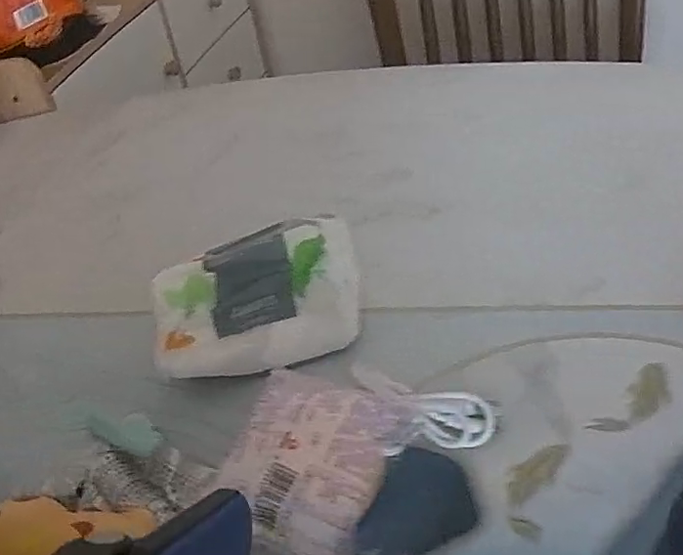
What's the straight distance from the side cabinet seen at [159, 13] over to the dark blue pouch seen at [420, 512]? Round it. Looks like 86cm.
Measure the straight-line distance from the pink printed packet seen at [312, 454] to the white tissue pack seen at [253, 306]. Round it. My estimate is 11cm.
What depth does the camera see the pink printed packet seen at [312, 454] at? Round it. 28cm.
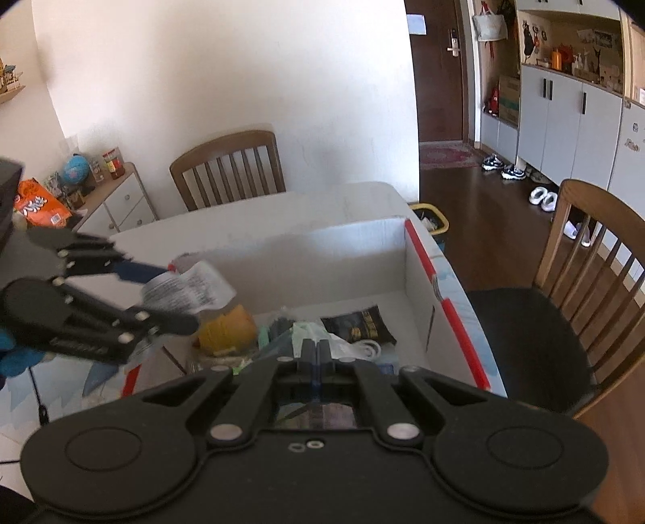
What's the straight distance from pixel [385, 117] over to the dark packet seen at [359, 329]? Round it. Looks like 108cm.
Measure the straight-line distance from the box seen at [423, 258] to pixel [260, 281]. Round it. My estimate is 19cm.
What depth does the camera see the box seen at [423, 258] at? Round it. 26cm.
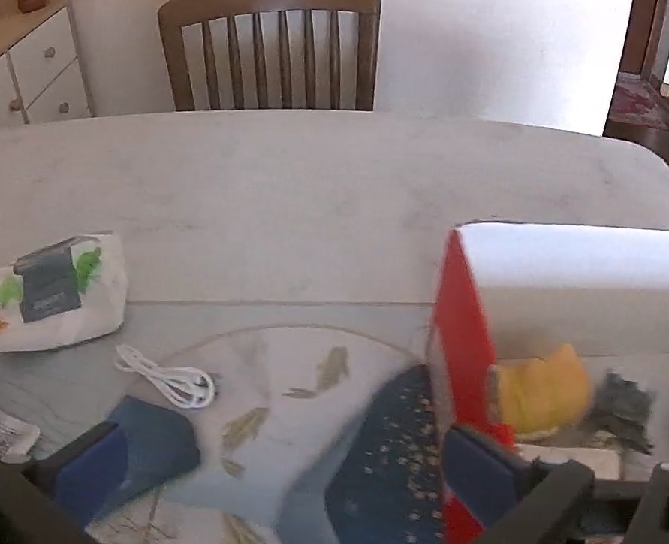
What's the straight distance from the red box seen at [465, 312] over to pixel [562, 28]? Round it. Looks like 112cm.
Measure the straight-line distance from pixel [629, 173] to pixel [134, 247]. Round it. My estimate is 50cm.
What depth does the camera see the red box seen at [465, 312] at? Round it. 26cm.
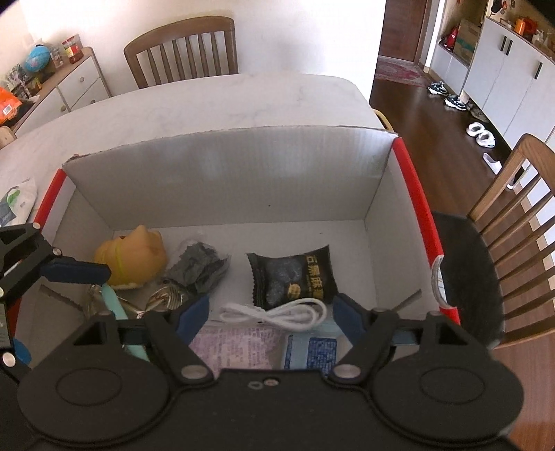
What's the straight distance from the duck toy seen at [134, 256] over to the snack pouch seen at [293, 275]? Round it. Looks like 13cm.
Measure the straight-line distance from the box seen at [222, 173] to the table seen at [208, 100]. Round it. My estimate is 26cm.
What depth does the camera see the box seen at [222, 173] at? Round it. 19cm.
